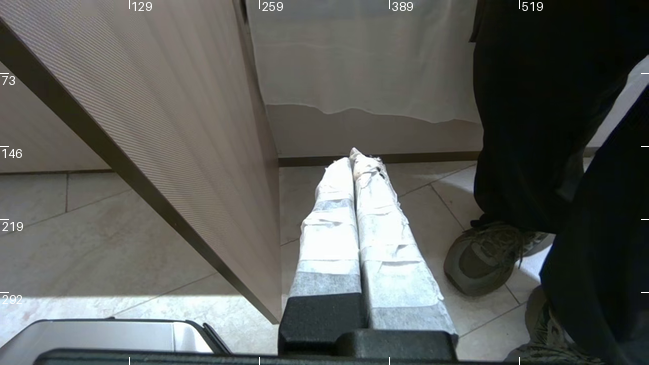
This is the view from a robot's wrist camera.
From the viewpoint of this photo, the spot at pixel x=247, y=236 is 18.9 inches away.
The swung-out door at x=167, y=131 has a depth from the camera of 10.2 inches.
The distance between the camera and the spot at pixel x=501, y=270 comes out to 26.4 inches.
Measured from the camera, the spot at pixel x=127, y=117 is 8.1 inches away.
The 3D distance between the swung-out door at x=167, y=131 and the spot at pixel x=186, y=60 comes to 3.7 inches.
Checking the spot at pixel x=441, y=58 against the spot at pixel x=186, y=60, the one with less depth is the spot at pixel x=186, y=60.
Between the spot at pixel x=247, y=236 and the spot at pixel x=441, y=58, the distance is 18.5 inches.
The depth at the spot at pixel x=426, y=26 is 22.1 inches.
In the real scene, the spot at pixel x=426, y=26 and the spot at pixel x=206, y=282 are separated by 27.6 inches, point to point.
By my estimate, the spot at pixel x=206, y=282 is 29.5 inches from the camera.
